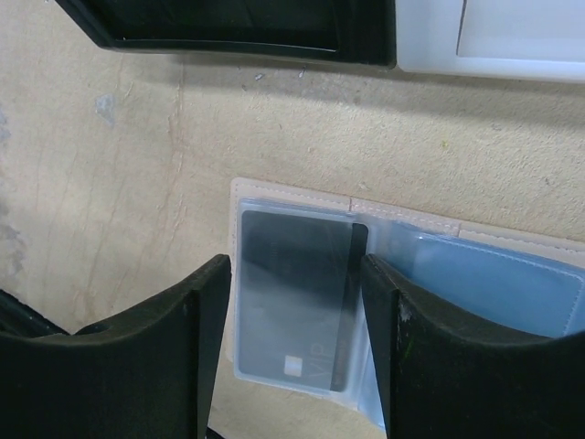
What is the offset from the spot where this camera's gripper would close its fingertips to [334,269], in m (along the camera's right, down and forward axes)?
(0.016, 0.003, 0.005)

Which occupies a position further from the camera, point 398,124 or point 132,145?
point 132,145

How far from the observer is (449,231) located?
13.4 cm

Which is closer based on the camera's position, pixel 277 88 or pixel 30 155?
pixel 277 88

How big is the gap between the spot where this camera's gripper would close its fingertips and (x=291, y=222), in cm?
1.8

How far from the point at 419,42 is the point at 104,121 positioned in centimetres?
17.6

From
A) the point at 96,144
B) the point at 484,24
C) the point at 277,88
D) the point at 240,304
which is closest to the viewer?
the point at 484,24

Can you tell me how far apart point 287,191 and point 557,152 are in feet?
0.322

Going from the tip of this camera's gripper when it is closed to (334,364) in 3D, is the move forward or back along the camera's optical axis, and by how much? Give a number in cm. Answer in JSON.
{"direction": "forward", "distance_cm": 2.0}

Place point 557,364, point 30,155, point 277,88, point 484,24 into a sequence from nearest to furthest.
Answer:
point 557,364 → point 484,24 → point 277,88 → point 30,155

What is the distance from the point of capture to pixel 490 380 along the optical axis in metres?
0.053

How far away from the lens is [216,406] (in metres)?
0.222

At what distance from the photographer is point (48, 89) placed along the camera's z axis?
0.689 ft

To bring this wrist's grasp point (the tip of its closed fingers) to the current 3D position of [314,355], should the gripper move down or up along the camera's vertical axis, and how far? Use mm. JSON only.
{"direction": "down", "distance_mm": 47}

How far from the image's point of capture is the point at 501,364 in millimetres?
48

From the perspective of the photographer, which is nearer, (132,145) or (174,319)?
(174,319)

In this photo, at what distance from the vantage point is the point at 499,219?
12.8cm

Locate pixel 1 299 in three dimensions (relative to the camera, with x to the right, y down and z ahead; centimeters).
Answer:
(-25.0, 6.3, 29.8)

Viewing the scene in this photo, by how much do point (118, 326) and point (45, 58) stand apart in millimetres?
205

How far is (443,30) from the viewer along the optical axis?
0.278 feet

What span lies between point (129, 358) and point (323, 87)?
0.387ft

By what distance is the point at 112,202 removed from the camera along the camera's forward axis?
212 millimetres

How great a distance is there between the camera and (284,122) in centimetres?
15.2

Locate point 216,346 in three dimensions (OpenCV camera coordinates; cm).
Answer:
(-2.9, 4.2, 12.4)

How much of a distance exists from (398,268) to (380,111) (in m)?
0.062

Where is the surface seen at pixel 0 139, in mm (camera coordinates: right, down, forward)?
(-205, -58, 244)
